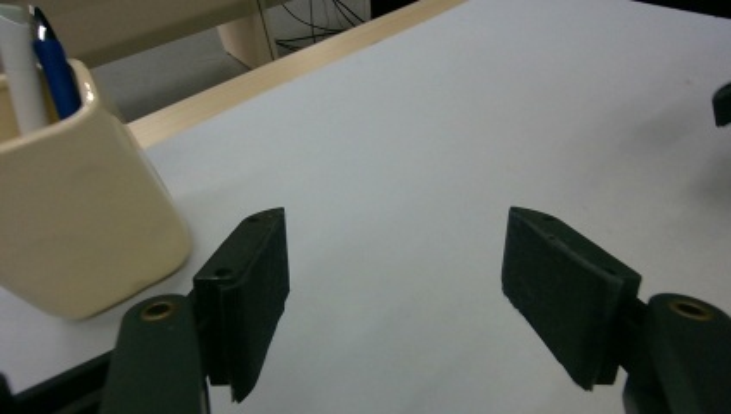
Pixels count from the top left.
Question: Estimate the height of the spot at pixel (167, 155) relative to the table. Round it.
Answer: ~0 cm

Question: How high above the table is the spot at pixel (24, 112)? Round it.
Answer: ~10 cm

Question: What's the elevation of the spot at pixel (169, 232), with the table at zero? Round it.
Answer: ~4 cm

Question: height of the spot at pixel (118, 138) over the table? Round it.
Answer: ~10 cm

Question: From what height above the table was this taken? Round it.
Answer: ~19 cm

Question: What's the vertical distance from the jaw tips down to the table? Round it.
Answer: ~10 cm

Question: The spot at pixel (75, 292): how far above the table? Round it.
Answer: ~3 cm

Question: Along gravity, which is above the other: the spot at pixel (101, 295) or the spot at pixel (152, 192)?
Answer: the spot at pixel (152, 192)

